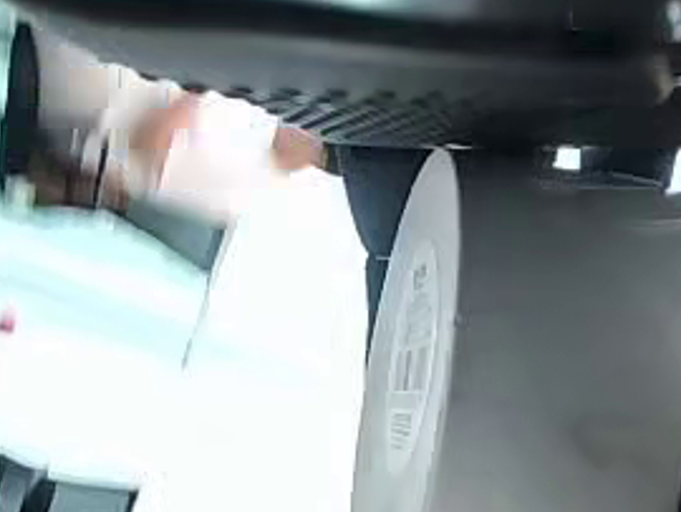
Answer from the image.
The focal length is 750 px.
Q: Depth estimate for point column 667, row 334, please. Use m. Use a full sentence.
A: The distance between the lens and point column 667, row 334 is 0.069 m.
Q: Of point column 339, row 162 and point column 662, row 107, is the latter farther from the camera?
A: No
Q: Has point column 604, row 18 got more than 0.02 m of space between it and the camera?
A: Yes
